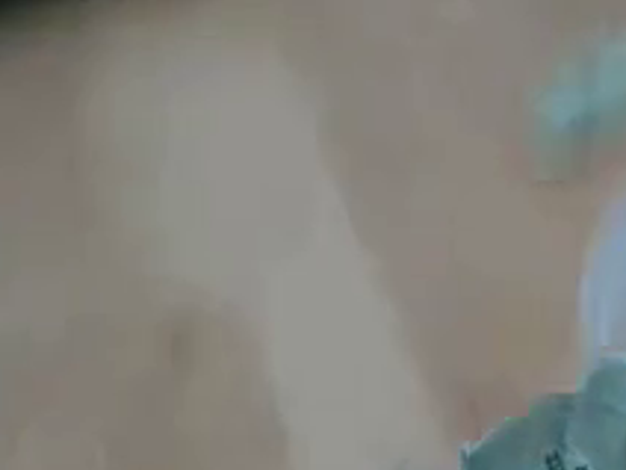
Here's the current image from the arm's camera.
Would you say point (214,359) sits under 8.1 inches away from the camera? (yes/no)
No
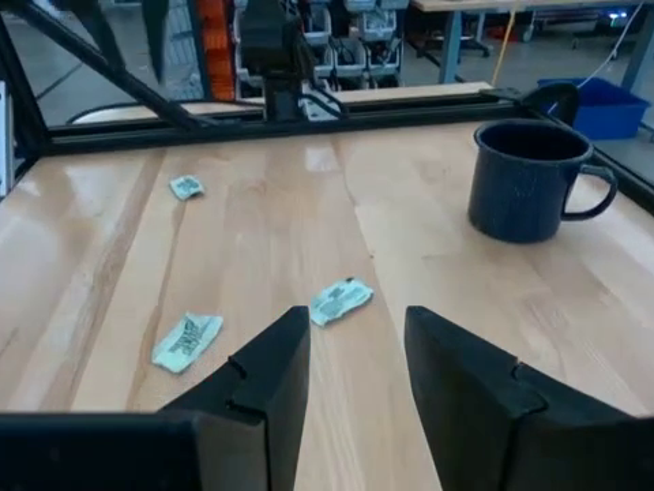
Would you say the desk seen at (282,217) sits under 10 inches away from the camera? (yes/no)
No
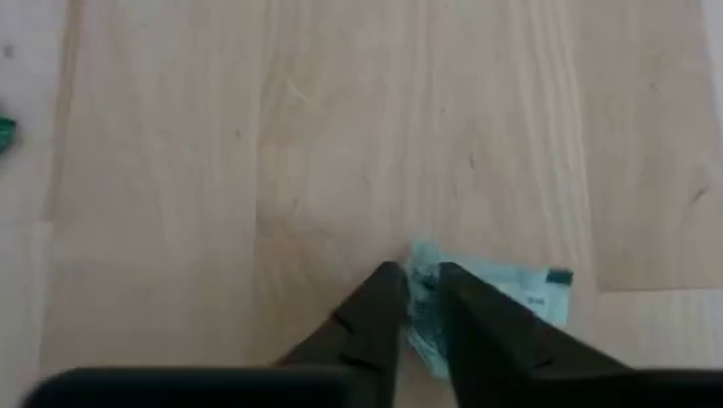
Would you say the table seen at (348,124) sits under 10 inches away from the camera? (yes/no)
Yes
